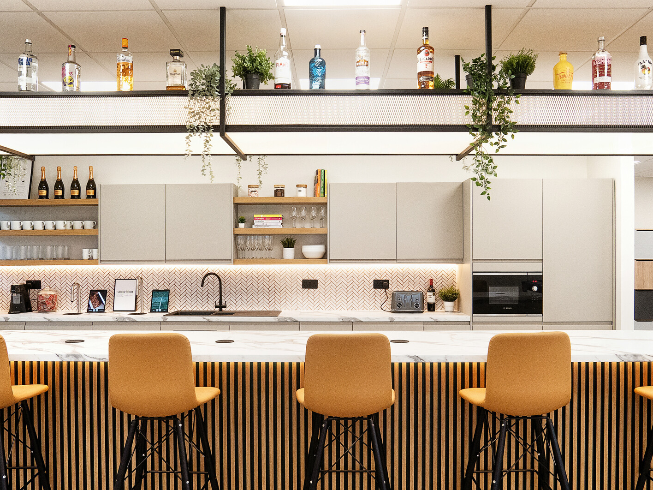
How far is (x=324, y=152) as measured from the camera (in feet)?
12.6

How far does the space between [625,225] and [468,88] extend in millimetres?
2892

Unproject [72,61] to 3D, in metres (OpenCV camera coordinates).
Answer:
(-1.50, -1.08, 3.57)

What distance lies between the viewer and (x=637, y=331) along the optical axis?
3.69 metres

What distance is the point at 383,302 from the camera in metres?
5.89

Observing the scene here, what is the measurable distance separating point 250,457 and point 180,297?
10.4 ft

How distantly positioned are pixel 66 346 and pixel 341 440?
5.07 feet

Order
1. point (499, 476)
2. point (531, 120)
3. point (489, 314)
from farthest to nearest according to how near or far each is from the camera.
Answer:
point (489, 314) → point (531, 120) → point (499, 476)

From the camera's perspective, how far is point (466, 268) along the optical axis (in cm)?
547

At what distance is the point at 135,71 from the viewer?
4.35 m

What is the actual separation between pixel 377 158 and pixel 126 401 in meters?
4.08

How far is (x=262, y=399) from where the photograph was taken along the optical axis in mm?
3075

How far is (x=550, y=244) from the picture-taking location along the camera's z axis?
5.30m

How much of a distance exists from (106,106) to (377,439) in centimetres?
232

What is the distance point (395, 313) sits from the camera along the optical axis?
553cm

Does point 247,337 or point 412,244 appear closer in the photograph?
point 247,337

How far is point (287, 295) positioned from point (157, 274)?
1.35m

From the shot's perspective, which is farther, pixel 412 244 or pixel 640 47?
pixel 412 244

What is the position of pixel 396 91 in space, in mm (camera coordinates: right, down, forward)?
(389, -834, 3225)

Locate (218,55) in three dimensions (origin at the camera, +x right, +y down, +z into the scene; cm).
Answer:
(-71, -124, 395)

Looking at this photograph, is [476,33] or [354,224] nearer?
[476,33]

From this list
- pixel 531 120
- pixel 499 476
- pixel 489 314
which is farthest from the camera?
pixel 489 314

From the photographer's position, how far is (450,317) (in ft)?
17.3
